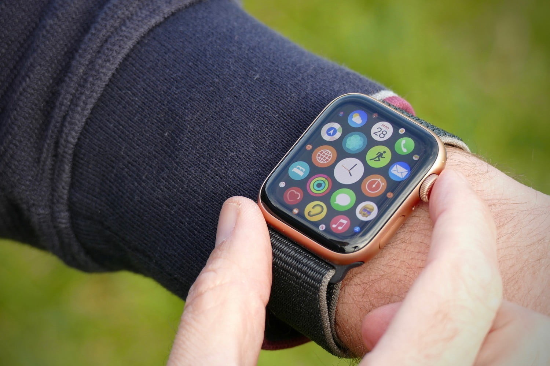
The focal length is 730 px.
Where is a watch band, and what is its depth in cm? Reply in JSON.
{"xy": [315, 276], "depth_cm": 22.9}
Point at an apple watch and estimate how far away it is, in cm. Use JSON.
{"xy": [344, 203], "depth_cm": 23.7}
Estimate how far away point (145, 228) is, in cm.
25.5
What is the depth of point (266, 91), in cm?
25.7
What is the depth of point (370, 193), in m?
0.23
